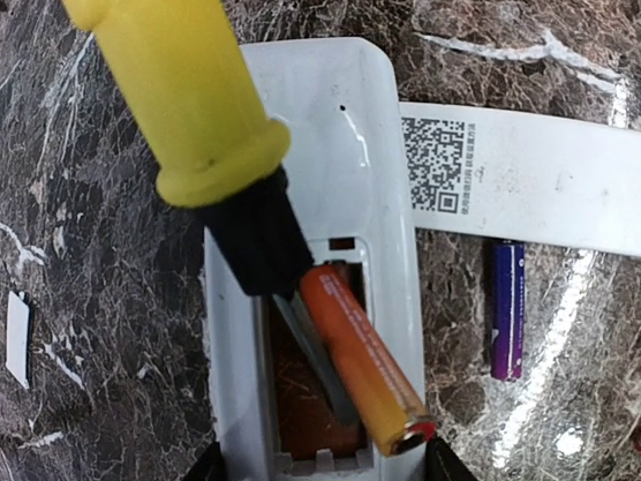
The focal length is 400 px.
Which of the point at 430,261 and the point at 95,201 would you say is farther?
the point at 95,201

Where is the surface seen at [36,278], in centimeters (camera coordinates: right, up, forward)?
(-16.2, -2.1, 18.4)

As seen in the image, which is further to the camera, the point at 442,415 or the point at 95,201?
the point at 95,201

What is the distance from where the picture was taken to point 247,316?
81mm

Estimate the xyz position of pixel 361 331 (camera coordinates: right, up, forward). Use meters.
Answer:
(0.007, -0.016, 0.070)

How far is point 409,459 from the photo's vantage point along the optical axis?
0.078 metres

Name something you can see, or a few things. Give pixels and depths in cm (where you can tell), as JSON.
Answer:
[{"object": "yellow-handled screwdriver", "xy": [179, 88]}, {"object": "blue battery", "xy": [507, 309], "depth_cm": 10.9}, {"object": "white remote", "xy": [347, 157], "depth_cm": 8.6}, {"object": "marble", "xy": [17, 338], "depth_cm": 19.2}, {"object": "orange battery", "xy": [357, 359], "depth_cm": 6.5}]

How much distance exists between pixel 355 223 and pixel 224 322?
3.5cm

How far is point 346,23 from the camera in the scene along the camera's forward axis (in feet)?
0.416

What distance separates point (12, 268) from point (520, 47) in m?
0.282

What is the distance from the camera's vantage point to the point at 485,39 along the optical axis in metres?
0.113

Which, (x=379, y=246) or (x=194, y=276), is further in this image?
(x=194, y=276)

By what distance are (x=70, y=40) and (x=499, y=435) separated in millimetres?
275

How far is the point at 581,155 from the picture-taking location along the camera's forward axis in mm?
88

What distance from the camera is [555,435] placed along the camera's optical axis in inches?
4.38

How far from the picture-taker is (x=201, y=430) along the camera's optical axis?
0.505ft

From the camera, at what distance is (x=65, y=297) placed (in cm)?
17.6

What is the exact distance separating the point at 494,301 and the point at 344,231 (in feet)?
0.197
